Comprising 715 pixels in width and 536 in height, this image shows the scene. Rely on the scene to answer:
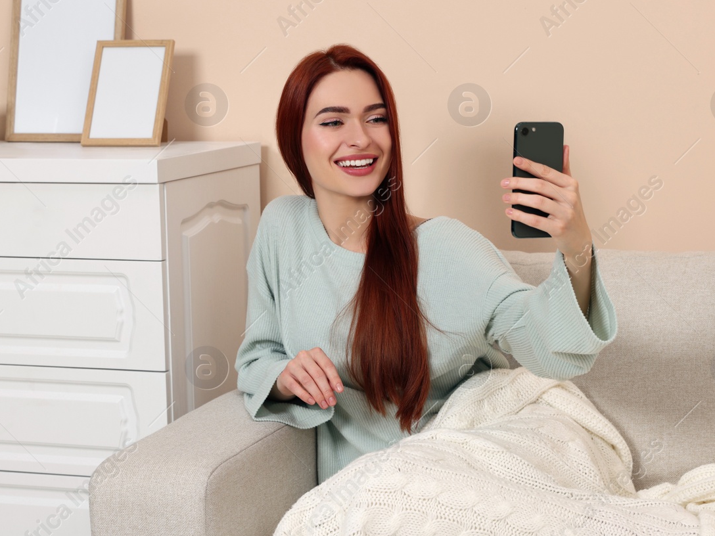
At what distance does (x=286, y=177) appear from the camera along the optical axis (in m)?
2.01

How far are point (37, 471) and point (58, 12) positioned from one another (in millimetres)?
1011

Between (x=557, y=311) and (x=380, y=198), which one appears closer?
(x=557, y=311)

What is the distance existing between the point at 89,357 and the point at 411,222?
0.62 metres

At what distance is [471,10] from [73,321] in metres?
1.00

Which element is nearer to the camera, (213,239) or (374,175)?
(374,175)

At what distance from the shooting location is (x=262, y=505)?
1337mm

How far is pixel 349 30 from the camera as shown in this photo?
191cm

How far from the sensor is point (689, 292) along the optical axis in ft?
4.86

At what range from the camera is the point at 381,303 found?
55.7 inches

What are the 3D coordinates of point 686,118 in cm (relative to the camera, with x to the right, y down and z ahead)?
(64, -29, 178)

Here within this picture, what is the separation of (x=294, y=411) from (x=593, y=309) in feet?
1.65

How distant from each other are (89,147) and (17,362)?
0.48 metres

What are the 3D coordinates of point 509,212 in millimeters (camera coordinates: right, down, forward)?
(195, -71, 1161)

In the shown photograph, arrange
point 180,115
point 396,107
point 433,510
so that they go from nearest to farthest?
point 433,510 → point 396,107 → point 180,115

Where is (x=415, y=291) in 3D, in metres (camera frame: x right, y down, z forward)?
(0.09, 0.04, 1.43)

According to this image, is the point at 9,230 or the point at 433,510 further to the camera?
the point at 9,230

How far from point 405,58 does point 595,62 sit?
15.1 inches

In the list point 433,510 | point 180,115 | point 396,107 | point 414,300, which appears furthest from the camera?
point 180,115

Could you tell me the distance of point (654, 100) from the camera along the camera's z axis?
178 centimetres

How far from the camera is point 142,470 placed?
1.22 metres

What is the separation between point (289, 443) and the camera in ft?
4.65

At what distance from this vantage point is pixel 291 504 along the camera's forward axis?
1439 millimetres
